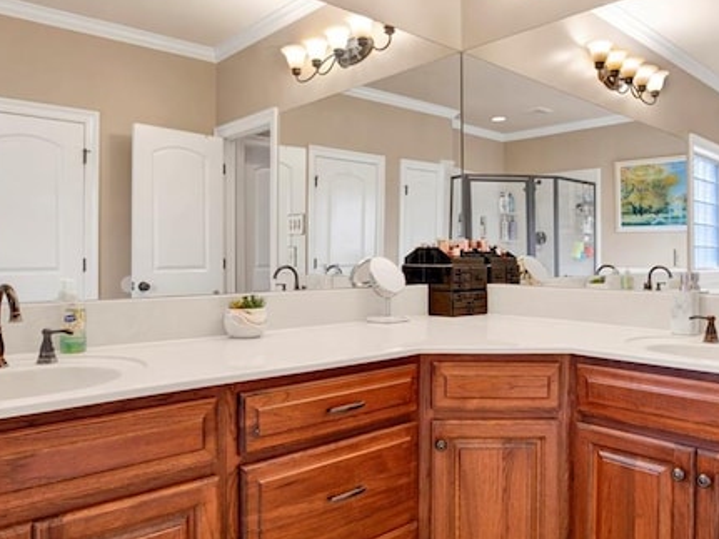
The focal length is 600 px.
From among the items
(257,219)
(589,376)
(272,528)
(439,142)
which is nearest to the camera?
(272,528)

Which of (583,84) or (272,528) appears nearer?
(272,528)

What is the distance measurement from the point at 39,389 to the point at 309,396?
646 mm

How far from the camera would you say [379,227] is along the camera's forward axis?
8.33ft

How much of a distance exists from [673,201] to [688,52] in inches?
20.3

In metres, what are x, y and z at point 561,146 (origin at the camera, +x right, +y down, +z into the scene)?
(0.83, -0.51, 2.45)

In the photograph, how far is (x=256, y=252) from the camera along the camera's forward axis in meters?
2.08

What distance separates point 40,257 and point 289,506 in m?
0.93

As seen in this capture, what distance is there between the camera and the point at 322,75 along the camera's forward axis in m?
2.33

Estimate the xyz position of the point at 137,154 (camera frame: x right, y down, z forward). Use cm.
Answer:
(-67, -35, 178)

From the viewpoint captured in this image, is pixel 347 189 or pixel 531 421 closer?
pixel 531 421

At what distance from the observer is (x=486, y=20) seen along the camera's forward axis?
2666 mm

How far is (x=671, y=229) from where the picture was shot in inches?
85.5

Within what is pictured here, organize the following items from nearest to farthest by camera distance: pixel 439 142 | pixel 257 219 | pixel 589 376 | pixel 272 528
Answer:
pixel 272 528 → pixel 589 376 → pixel 257 219 → pixel 439 142

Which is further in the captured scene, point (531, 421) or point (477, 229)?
point (477, 229)

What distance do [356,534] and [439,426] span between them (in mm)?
382

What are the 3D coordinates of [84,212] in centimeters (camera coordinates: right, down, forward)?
(-78, -16, 168)

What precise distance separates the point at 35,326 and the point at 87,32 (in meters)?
0.84

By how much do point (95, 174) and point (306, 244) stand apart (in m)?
0.82

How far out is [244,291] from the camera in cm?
203

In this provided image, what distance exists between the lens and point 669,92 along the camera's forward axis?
2.15 metres

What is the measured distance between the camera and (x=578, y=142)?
2409 mm

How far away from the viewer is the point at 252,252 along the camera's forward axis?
207 cm
